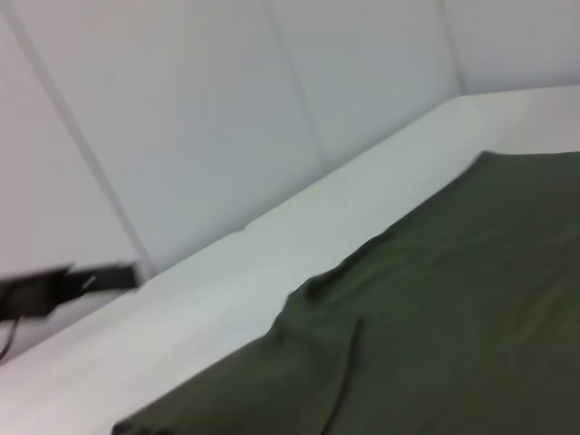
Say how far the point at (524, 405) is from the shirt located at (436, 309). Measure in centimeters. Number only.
14.5
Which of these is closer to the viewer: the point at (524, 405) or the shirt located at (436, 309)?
point at (524, 405)
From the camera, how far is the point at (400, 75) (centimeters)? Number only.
108.9
